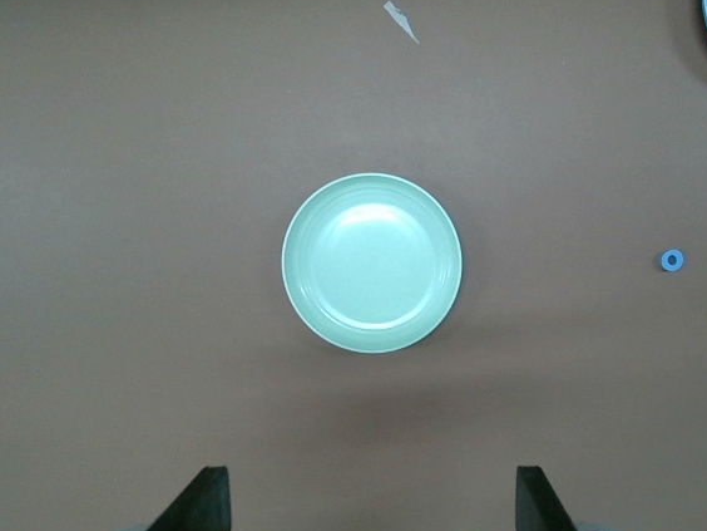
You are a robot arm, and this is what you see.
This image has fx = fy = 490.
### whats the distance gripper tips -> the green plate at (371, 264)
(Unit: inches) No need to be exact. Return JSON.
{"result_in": 16}

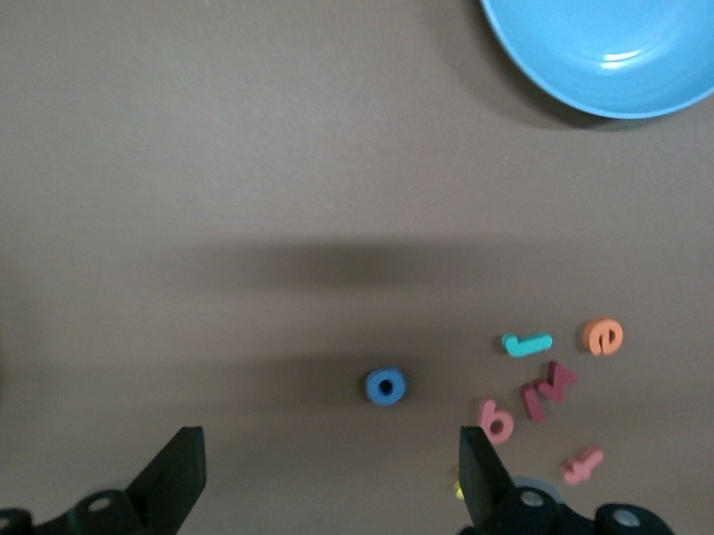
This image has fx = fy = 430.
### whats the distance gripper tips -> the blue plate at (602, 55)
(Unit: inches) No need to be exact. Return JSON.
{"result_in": 11}

